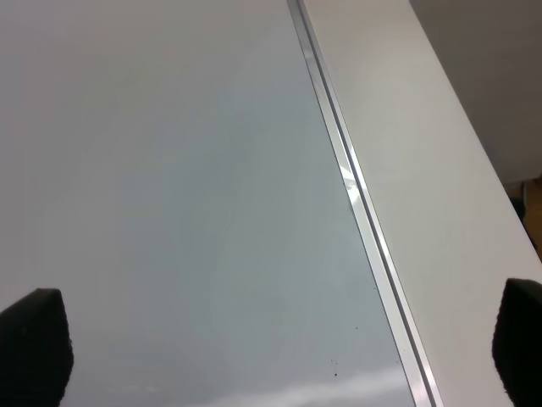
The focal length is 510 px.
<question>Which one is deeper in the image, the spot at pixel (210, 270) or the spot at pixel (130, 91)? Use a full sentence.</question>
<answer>Of the two, the spot at pixel (130, 91) and the spot at pixel (210, 270), the farther is the spot at pixel (130, 91).</answer>
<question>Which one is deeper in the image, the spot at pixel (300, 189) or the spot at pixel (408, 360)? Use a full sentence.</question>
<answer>Of the two, the spot at pixel (408, 360) and the spot at pixel (300, 189), the farther is the spot at pixel (300, 189).</answer>
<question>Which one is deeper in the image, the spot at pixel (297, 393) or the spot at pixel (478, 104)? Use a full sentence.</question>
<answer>Of the two, the spot at pixel (478, 104) and the spot at pixel (297, 393), the farther is the spot at pixel (478, 104).</answer>
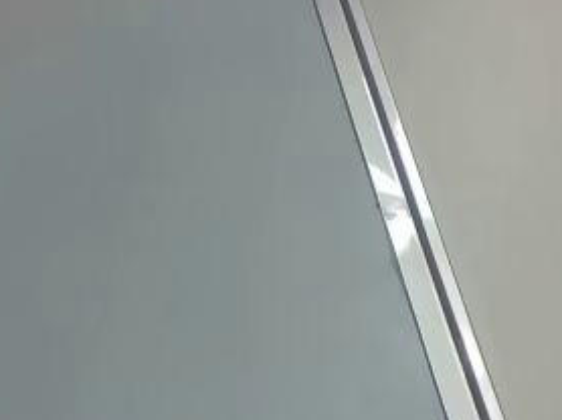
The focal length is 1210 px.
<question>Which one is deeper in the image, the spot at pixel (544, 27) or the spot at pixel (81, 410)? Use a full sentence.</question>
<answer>Of the two, the spot at pixel (81, 410) and the spot at pixel (544, 27), the farther is the spot at pixel (544, 27).</answer>
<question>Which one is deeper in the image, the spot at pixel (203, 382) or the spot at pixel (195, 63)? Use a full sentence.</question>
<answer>Of the two, the spot at pixel (195, 63) and the spot at pixel (203, 382), the farther is the spot at pixel (195, 63).</answer>
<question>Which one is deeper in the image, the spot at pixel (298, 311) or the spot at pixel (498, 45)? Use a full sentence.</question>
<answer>Of the two, the spot at pixel (498, 45) and the spot at pixel (298, 311), the farther is the spot at pixel (498, 45).</answer>
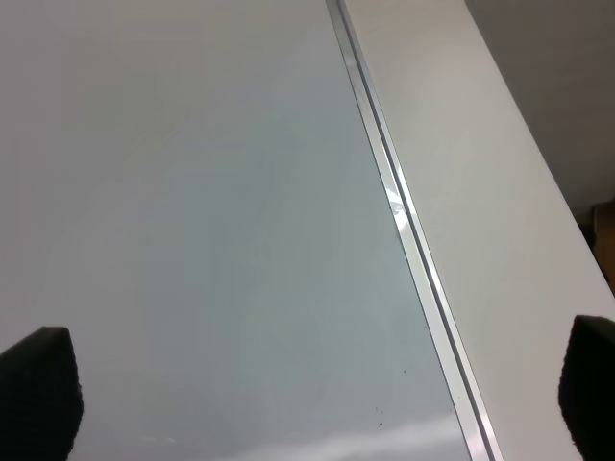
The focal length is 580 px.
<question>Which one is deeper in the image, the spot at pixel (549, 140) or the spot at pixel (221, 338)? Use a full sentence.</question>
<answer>Of the two, the spot at pixel (221, 338) and the spot at pixel (549, 140), the farther is the spot at pixel (549, 140).</answer>
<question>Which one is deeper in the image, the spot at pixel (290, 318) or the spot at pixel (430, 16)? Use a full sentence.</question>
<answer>Of the two, the spot at pixel (430, 16) and the spot at pixel (290, 318), the farther is the spot at pixel (430, 16).</answer>
